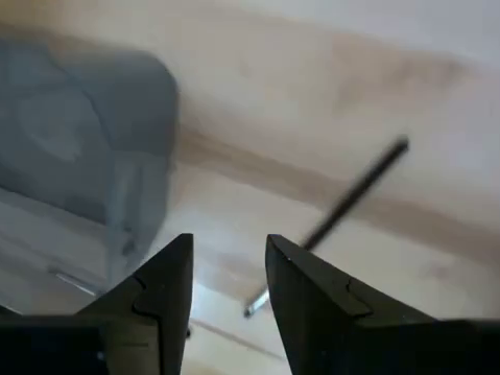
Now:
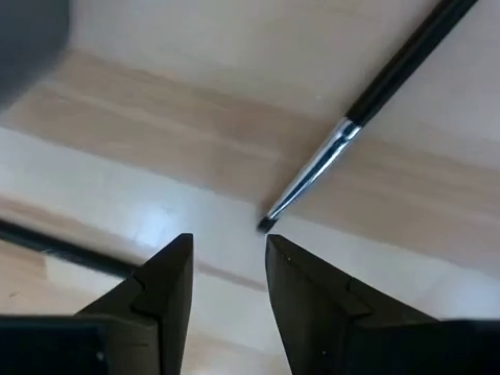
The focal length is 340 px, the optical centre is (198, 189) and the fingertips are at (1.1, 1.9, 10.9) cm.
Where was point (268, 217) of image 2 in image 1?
[249, 311]
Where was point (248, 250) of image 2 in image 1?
[240, 326]
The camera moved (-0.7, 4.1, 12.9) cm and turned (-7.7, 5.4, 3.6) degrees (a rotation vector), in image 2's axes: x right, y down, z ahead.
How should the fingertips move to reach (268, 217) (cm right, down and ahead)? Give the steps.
In image 1: (249, 311)
Lens distortion: small
With the camera's turn undone = (249, 311) rotated by (7.7, -5.4, -3.6) degrees = (221, 258)
Parallax in x = 221 - 268 = -47 px
Pixels from centre = 221 - 198 = 23 px
Depth = (focal length * move right - pixels from centre * move ahead) / parallax = (340 * (-0.7) - 23 * 12.9) / (-47) = (-238 - 296.7) / (-47) = -534.7 / (-47) = 11.4 cm
Right of the camera = (x - centre x) * depth / focal length = (268 - 198) * 11.4 / 340 = 2.3 cm
Down from the camera = (y - centre y) * depth / focal length = (217 - 189) * 11.4 / 340 = 0.9 cm
Offset = (right, down, depth) - fingertips = (2.3, 0.9, 11.4) - (1.1, 1.9, 10.9) = (1.2, -1.0, 0.5) cm
Between the fingers? maybe
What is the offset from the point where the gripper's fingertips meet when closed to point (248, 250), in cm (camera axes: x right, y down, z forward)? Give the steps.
In image 1: (240, 326)
Lens distortion: small
With the camera's turn undone = (240, 326) rotated by (7.7, -5.4, -3.6) degrees = (213, 273)
Parallax in x = 213 - 248 = -35 px
Pixels from centre = 213 - 198 = 15 px
Depth = (focal length * move right - pixels from centre * move ahead) / parallax = (340 * (-0.7) - 15 * 12.9) / (-35) = (-238 - 193.5) / (-35) = -431.5 / (-35) = 12.3 cm
Right of the camera = (x - centre x) * depth / focal length = (248 - 198) * 12.3 / 340 = 1.8 cm
Down from the camera = (y - centre y) * depth / focal length = (250 - 189) * 12.3 / 340 = 2.2 cm
Offset = (right, down, depth) - fingertips = (1.8, 2.2, 12.3) - (1.1, 1.9, 10.9) = (0.7, 0.3, 1.4) cm
Between the fingers? maybe
